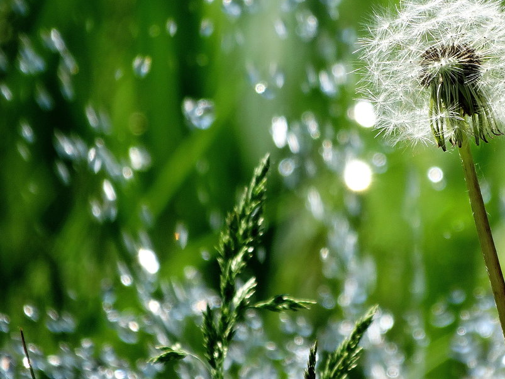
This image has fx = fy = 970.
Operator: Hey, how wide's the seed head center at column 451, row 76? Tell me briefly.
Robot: Just about 14 mm.
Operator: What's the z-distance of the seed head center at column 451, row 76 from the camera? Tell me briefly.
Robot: That's 219 mm.
